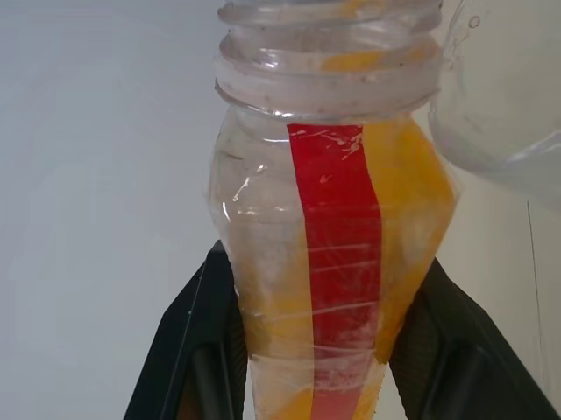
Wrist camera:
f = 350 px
the surface at (295, 383) camera depth - 0.074 metres
the surface at (306, 332) range from camera - 0.065 metres
the surface at (254, 274) depth - 0.063 metres
the surface at (321, 282) z distance from camera - 0.060 metres
